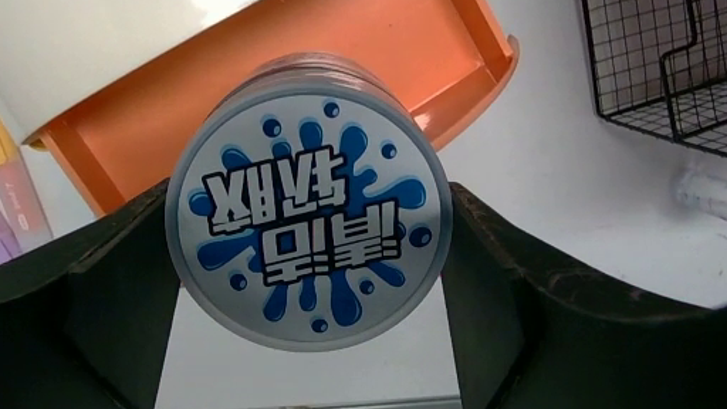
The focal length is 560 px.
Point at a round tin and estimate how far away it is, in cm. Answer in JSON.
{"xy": [310, 193], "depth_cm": 12.0}
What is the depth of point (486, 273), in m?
0.10
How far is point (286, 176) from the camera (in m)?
0.12
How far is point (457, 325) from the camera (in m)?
0.12
